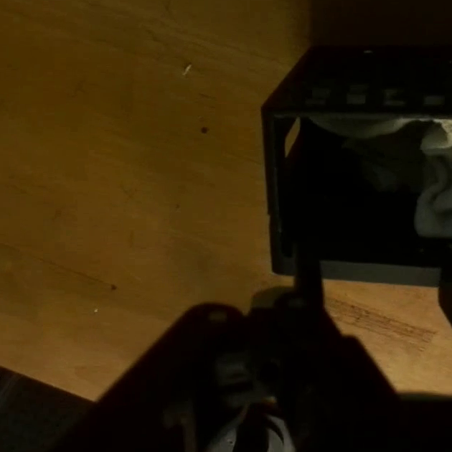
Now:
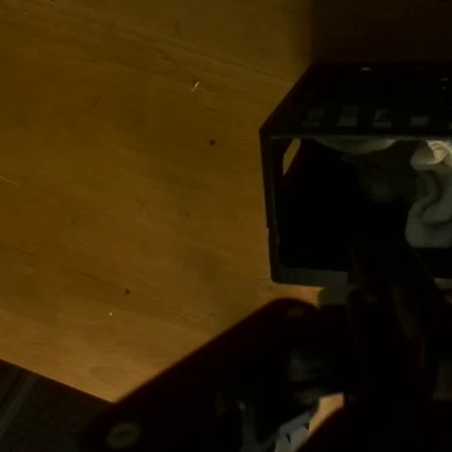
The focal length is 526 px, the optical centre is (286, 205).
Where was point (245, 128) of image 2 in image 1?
[239, 115]
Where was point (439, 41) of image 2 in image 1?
[445, 24]
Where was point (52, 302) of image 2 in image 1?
[34, 298]
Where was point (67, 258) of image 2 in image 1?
[49, 252]
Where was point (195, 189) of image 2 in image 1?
[186, 179]
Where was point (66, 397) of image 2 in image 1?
[48, 396]
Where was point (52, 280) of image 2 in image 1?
[33, 276]
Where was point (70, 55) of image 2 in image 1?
[53, 36]
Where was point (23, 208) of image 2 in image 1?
[3, 199]
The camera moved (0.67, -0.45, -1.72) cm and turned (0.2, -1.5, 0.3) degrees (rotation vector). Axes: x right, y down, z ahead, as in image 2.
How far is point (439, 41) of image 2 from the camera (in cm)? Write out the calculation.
Match in image 1: (445, 24)
Lens distortion: small
Without the rotation = (445, 24) rotated by (-0.2, 1.5, -0.3) degrees = (459, 24)
Disparity in x = 459 - 439 = 20 px
Pixels from centre = 459 - 286 = 173 px
Depth = (focal length * move right - pixels from centre * move ahead) / disparity = (526 * 0.67 - 173 * (-1.72)) / 20 = (352.42 - (-297.56)) / 20 = 649.98 / 20 = 32.5 cm
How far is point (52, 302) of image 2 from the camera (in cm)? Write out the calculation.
Match in image 1: (34, 298)
Lens distortion: small
Without the rotation = (34, 298) rotated by (-0.2, 1.5, -0.3) degrees = (51, 300)
Disparity in y = 300 - 302 = -2 px, too small to triangulate
Depth ≈ 49.6 cm
